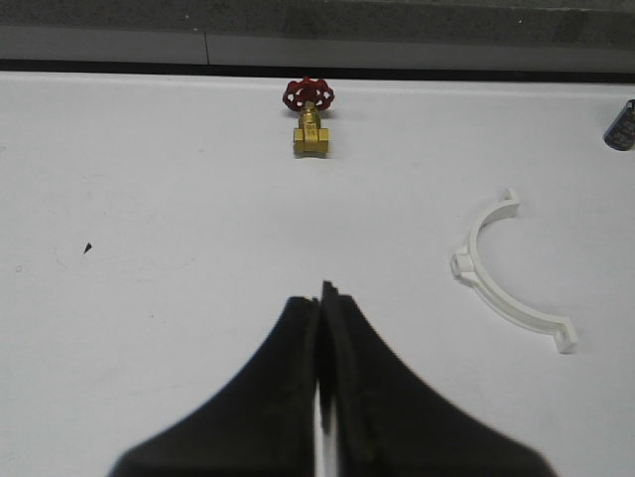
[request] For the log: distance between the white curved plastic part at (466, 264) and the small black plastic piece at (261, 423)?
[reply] 35.5 centimetres.
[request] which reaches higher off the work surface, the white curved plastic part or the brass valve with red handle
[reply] The brass valve with red handle.
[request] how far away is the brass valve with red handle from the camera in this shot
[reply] 49.0 centimetres.
